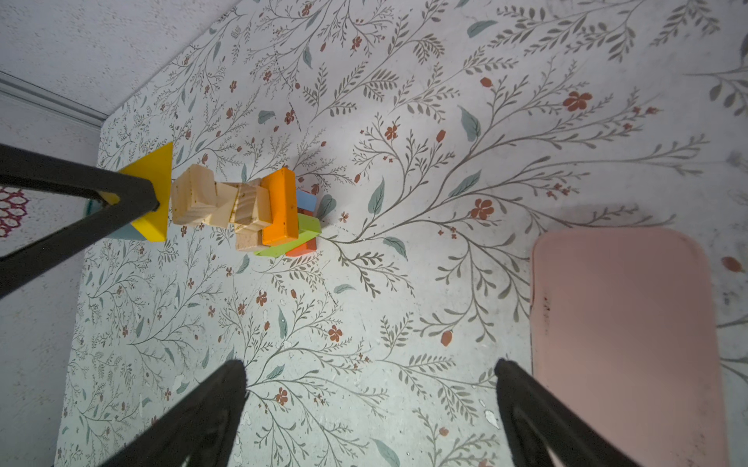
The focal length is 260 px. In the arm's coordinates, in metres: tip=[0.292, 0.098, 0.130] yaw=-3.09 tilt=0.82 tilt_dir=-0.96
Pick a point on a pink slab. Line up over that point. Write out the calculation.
Pink slab: at (623, 324)
Spot straight below the gripper: (448, 328)
Offset right in the picture ≈ 0.093 m
Offset up in the picture ≈ 0.011 m
Picture right, in the arm's axes = (cos(yaw), sin(yaw)) = (cos(-3.09), sin(-3.09)) = (-0.999, -0.052)
Picture up, in the arm's axes = (-sin(yaw), cos(yaw)) = (0.052, -0.999)
Move = offset right × picture right + offset up × picture up = 0.093 × (-0.999, -0.052) + 0.011 × (0.052, -0.999) = (-0.092, -0.016) m
Target = tip + move = (0.292, 0.098) + (-0.092, -0.016) = (0.200, 0.082) m
Length of the move = √((-0.092)² + (-0.016)²) = 0.093 m
Already lined up (within 0.02 m)? 0.093 ≥ 0.02, so no
